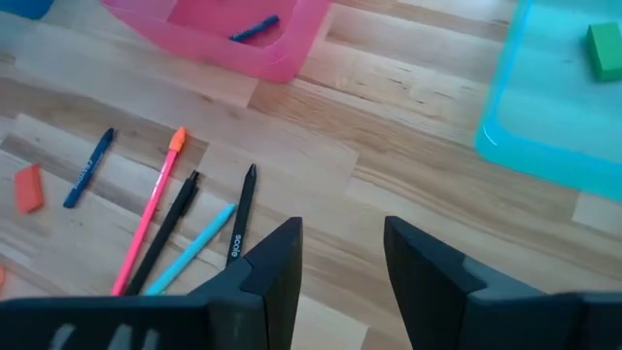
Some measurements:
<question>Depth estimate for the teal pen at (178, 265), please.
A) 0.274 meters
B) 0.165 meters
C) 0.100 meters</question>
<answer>A</answer>
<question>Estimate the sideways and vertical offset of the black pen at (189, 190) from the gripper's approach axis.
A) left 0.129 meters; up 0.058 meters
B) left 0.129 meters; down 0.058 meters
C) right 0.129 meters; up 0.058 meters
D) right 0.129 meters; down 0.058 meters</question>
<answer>B</answer>
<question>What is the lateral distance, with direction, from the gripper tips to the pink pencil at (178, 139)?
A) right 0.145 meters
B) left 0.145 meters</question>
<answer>B</answer>
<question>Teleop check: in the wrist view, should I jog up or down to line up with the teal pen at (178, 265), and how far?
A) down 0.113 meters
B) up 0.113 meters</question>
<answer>A</answer>
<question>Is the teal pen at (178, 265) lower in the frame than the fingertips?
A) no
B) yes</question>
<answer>B</answer>
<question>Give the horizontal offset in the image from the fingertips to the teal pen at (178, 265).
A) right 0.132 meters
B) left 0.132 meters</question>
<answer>B</answer>
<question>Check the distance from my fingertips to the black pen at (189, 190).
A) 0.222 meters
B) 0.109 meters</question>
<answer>A</answer>
